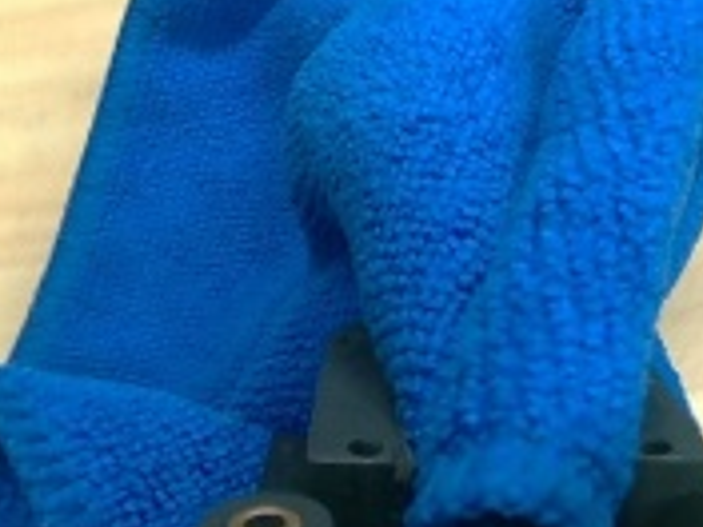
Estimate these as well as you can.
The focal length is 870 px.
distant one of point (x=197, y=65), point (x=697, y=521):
Point (x=197, y=65)
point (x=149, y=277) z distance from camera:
169 mm
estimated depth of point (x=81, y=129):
219 mm
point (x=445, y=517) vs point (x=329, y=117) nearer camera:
Point (x=445, y=517)
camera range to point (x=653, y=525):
77 mm
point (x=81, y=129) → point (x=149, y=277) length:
67 mm
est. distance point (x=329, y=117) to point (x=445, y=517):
57 mm
